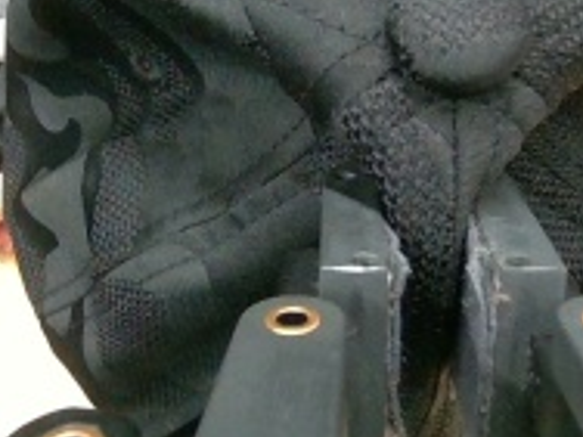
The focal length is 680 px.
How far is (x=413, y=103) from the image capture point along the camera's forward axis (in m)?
0.090

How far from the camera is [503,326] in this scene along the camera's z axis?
7.6cm

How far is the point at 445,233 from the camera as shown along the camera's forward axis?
0.088 meters

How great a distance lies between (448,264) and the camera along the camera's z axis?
0.288 feet

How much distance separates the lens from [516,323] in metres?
0.076

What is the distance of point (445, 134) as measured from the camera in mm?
89

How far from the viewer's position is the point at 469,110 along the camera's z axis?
89mm
